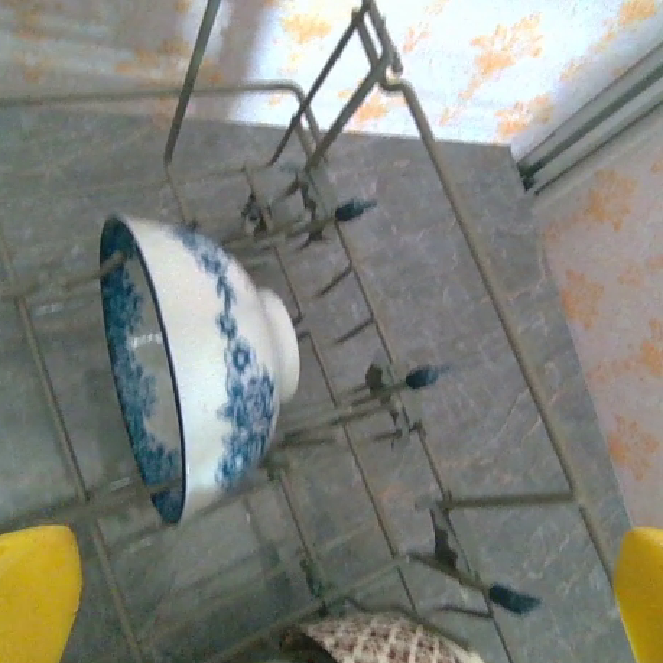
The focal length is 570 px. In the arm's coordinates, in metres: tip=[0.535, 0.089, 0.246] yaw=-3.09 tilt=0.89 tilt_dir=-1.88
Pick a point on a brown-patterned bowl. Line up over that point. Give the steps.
Brown-patterned bowl: at (386, 657)
Where the gripper would land: (170, 554)
Offset right in the image ~ 0.064 m
Offset up in the image ~ -0.034 m
Image right, in the arm's axes = (cos(yaw), sin(yaw)) = (cos(-3.09), sin(-3.09)) = (-0.999, -0.052)
Image up, in the arm's axes = (-sin(yaw), cos(yaw)) = (0.052, -0.999)
Move = offset right * image right + offset up * image up = 0.064 * (-0.999, -0.052) + (-0.034) * (0.052, -0.999) = (-0.066, 0.031) m
Target = tip + move = (0.535, 0.089) + (-0.066, 0.031) = (0.469, 0.120) m
Distance to move = sqrt((-0.066)**2 + 0.031**2) = 0.073 m
Lined up already (within 0.02 m)? 0.073 >= 0.02, so no
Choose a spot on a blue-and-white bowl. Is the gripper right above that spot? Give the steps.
Blue-and-white bowl: at (205, 369)
Where the gripper would land: (170, 554)
Offset right in the image ~ -0.015 m, ignoring height (the point only appears right of the landing spot because of the viewpoint)
Offset up in the image ~ 0.052 m
Image right, in the arm's axes = (cos(yaw), sin(yaw)) = (cos(-3.09), sin(-3.09)) = (-0.999, -0.052)
Image up, in the arm's axes = (-sin(yaw), cos(yaw)) = (0.052, -0.999)
Move = offset right * image right + offset up * image up = -0.015 * (-0.999, -0.052) + 0.052 * (0.052, -0.999) = (0.018, -0.051) m
Target = tip + move = (0.535, 0.089) + (0.018, -0.051) = (0.553, 0.038) m
Distance to move = sqrt(0.018**2 + (-0.051)**2) = 0.054 m
Lined up (within 0.02 m)? 0.054 >= 0.02, so no
